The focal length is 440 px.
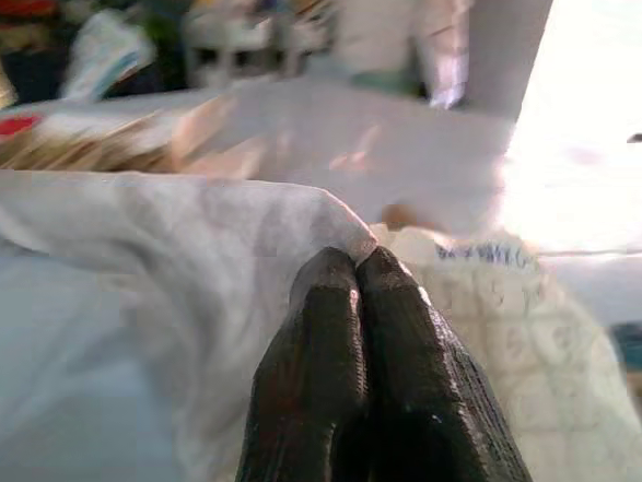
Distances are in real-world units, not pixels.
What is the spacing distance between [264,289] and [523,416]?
0.222 feet

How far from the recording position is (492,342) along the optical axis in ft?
0.379

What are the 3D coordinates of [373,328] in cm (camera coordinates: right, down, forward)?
(0.8, 1.3, 6.9)

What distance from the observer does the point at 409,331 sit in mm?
65

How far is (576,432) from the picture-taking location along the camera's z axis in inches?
3.99

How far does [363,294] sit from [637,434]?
0.076m

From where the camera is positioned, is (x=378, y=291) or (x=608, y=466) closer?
(x=378, y=291)

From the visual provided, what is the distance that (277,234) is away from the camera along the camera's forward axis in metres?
0.107

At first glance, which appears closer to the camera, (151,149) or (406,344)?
(406,344)

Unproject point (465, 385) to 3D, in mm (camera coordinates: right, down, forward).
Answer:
(20, 20, 61)

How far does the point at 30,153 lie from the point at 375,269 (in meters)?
0.360

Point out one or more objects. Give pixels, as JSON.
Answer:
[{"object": "white tissue sheet", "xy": [182, 284]}]

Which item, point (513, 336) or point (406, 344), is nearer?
point (406, 344)

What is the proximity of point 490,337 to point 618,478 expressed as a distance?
0.037 meters

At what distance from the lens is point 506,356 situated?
0.372ft

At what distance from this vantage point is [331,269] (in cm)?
8.3

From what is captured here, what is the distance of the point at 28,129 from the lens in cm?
37.8

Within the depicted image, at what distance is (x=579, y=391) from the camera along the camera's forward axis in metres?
0.108
